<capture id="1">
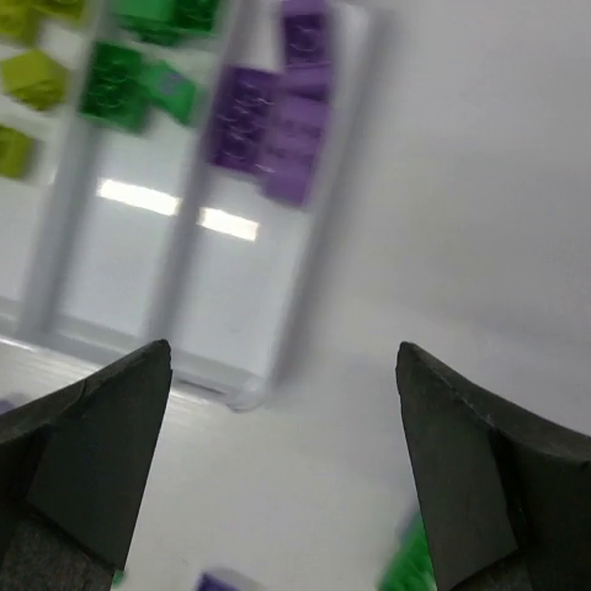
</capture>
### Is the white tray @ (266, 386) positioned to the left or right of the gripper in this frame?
Hmm, left.

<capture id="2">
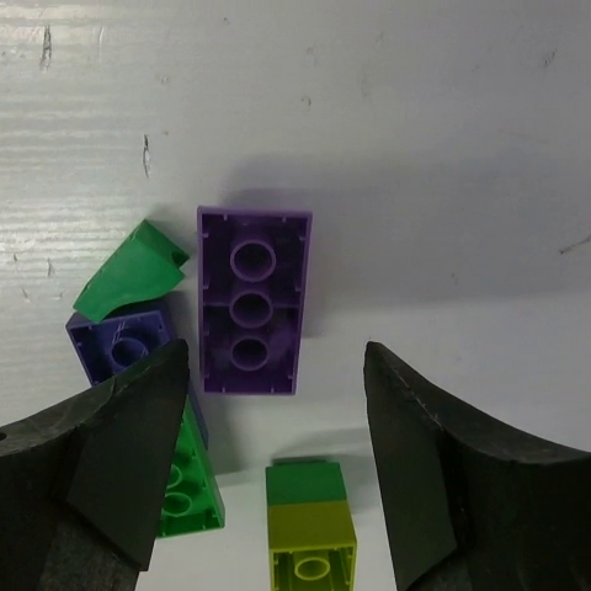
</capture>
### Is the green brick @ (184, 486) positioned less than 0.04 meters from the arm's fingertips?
no

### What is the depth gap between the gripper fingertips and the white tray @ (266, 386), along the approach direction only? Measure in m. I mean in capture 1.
It's 0.074 meters.

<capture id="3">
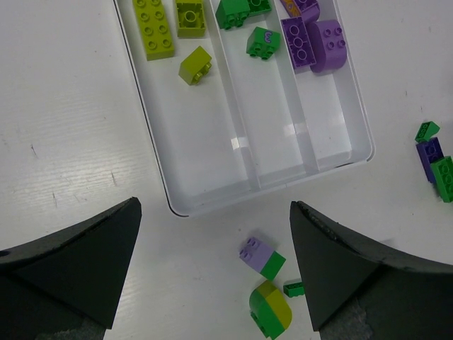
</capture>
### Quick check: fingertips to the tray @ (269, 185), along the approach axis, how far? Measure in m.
The tray @ (269, 185) is 0.124 meters ahead.

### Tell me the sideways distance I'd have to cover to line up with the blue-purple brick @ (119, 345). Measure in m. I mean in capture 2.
For the blue-purple brick @ (119, 345): 0.052 meters to the left.

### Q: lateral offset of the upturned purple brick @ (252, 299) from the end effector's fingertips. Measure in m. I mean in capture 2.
0.007 meters to the left, approximately.

